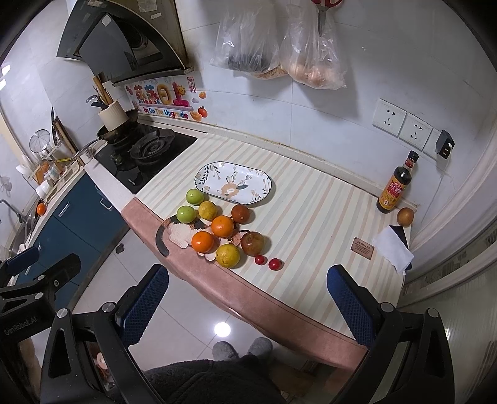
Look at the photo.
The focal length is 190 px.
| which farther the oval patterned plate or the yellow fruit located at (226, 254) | The oval patterned plate |
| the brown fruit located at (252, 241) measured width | 6.0 centimeters |
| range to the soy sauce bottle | 42.6 centimeters |
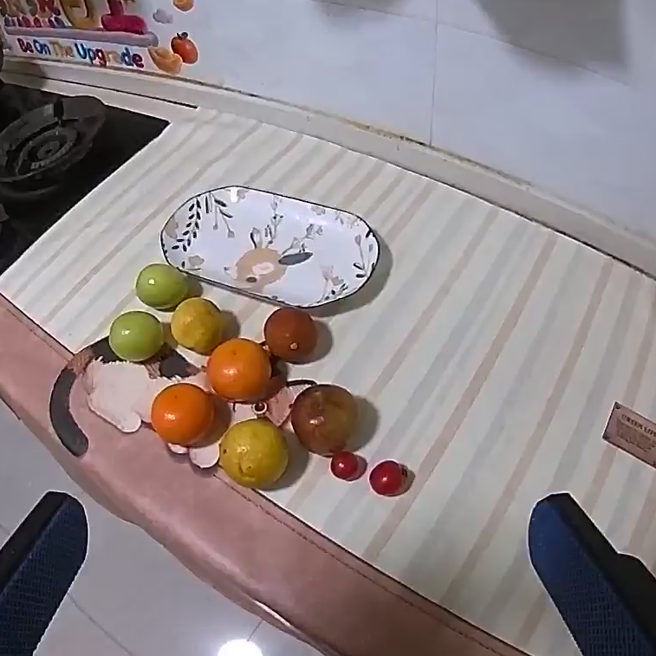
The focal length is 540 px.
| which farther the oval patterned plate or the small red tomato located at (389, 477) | The oval patterned plate |
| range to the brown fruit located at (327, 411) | 48.0 centimeters |
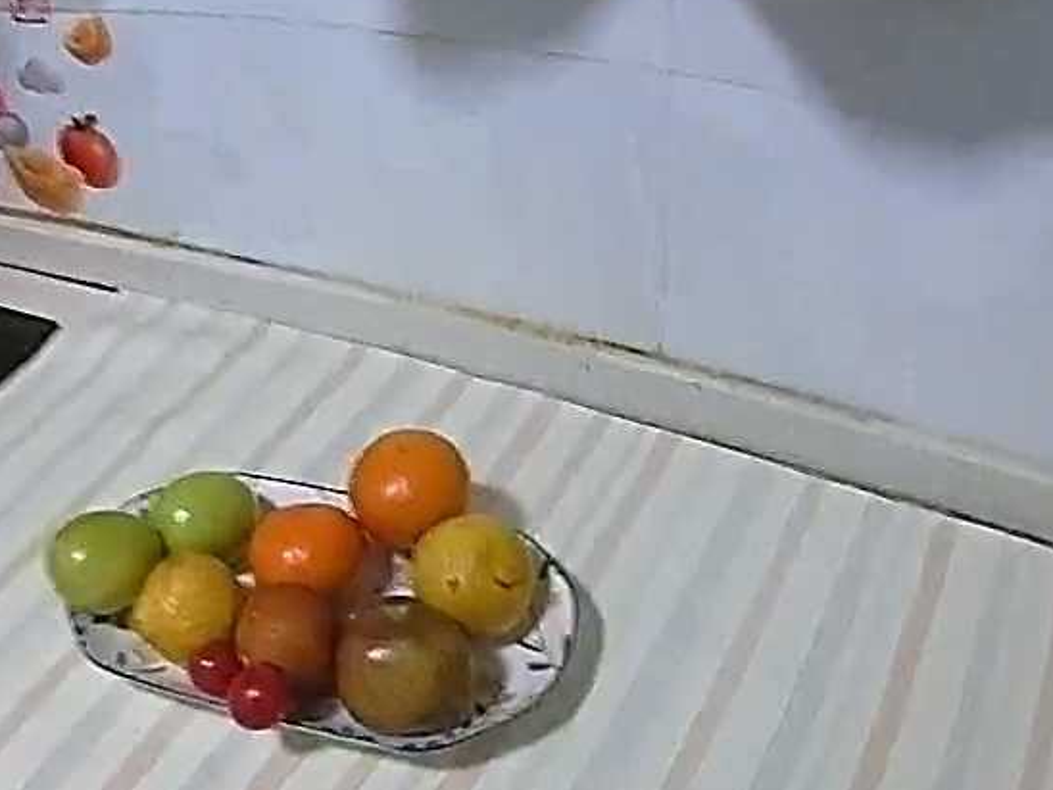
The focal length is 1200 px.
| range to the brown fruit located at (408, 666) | 53.9 centimeters |
